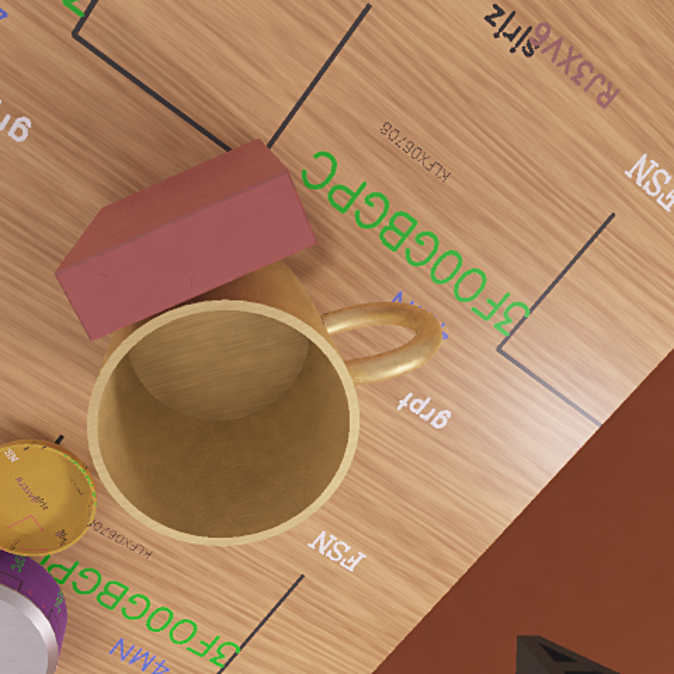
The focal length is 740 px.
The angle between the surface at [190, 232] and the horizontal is 0°.
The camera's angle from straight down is 22°.
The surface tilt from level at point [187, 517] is 90°.
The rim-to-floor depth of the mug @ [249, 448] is 3.7 in.
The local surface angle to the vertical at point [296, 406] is 1°.
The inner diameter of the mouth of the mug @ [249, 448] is 3.4 in.
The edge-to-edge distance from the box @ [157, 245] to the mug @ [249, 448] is 0.2 in.
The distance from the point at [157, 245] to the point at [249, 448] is 5.4 in.
